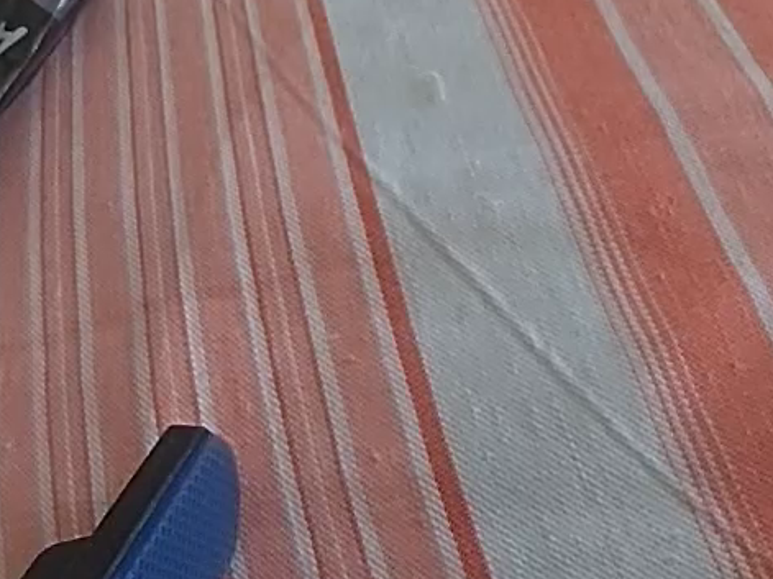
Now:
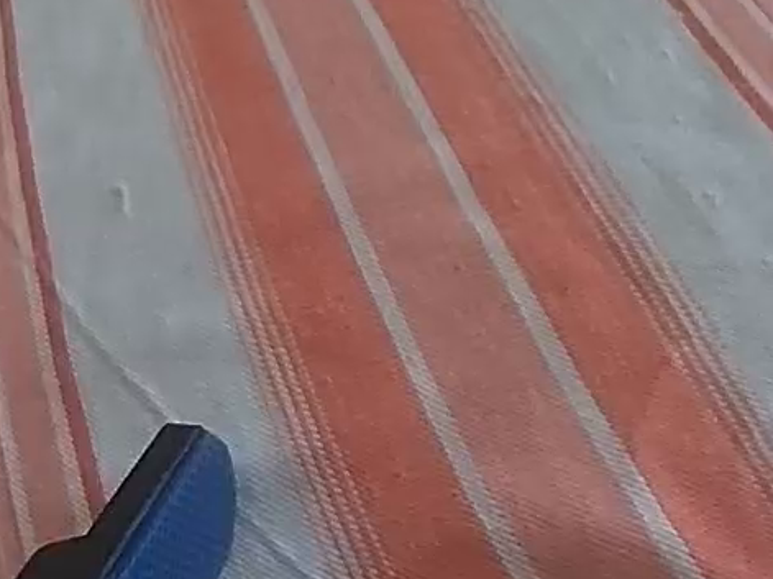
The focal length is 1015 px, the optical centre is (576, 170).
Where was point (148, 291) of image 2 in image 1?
[472, 178]
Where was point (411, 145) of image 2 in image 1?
[729, 71]
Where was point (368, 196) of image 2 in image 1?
[692, 111]
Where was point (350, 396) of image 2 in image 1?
[684, 290]
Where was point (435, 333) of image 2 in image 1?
[763, 241]
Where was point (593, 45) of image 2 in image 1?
out of view
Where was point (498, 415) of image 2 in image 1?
out of view
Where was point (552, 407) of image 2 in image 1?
out of view
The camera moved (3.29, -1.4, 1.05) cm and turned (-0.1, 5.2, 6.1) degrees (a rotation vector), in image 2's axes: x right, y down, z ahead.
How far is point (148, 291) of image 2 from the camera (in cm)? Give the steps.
In image 1: (472, 178)
Lens distortion: too large to triangulate
Depth by eye ≈ 13.5 cm
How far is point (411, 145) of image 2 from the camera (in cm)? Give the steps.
In image 1: (729, 71)
Lens distortion: small
Without the rotation = (729, 71) rotated by (0.1, -5.2, -6.1) degrees = (625, 59)
Parallax in x = 625 - 411 = 214 px
Pixels from centre = 625 - 576 = 49 px
Depth = (focal length · move right - pixels from centre · move ahead) / parallax = (1015 · 3.29 - 49 · 1.05) / 214 = (3339.35 - 51.45) / 214 = 3287.9 / 214 = 15.4 cm
